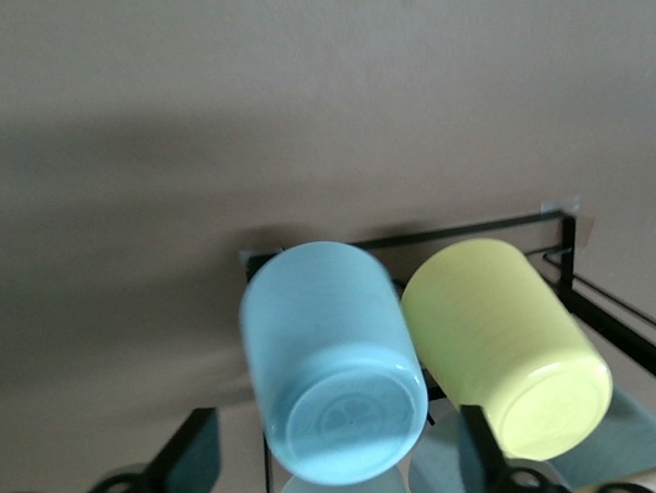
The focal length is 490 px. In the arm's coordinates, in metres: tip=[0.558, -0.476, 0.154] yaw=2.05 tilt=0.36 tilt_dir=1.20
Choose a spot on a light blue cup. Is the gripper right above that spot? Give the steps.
Light blue cup: pixel (334, 372)
Going straight down, the gripper lands at: (339, 418)
Offset right in the picture: about 0.000 m
Offset up in the picture: about 0.018 m
Picture right, in the arm's axes = (cos(yaw), sin(yaw)) = (cos(2.05), sin(2.05)) = (-0.461, 0.887)
Picture up, in the arm's axes = (-sin(yaw), cos(yaw)) = (-0.887, -0.461)
Move = offset right * picture right + offset up * picture up = 0.000 * (-0.461, 0.887) + 0.018 * (-0.887, -0.461) = (-0.016, -0.008) m
Goal = tip + move = (0.558, -0.476) + (-0.016, -0.008) = (0.542, -0.484) m
Distance to move = sqrt((-0.016)^2 + (-0.008)^2) = 0.018 m
Lined up (within 0.02 m)? 0.018 < 0.02, so yes
